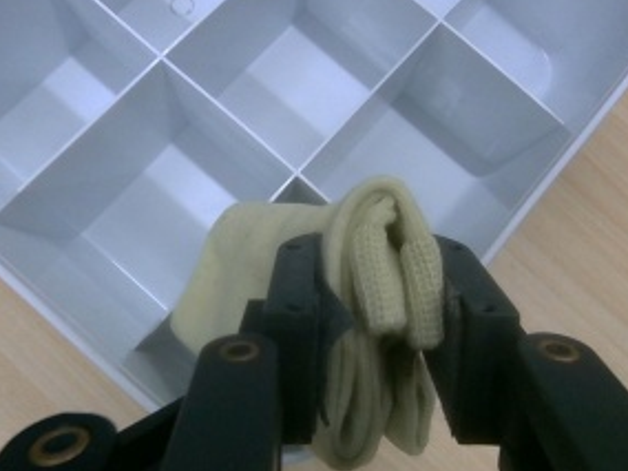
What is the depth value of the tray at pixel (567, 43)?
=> The depth is 0.224 metres.
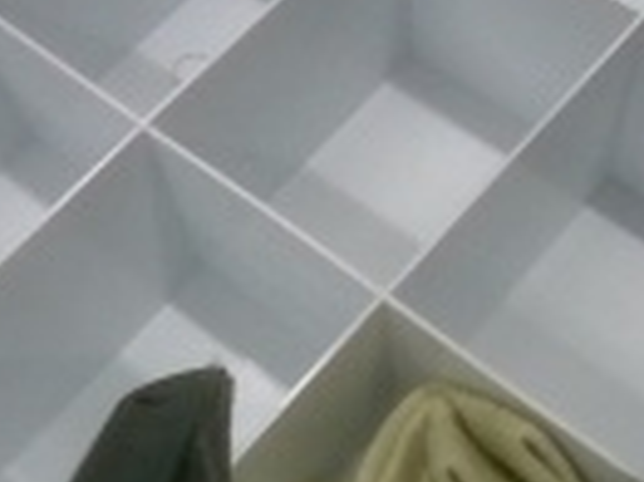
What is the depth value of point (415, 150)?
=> The depth is 0.270 metres.
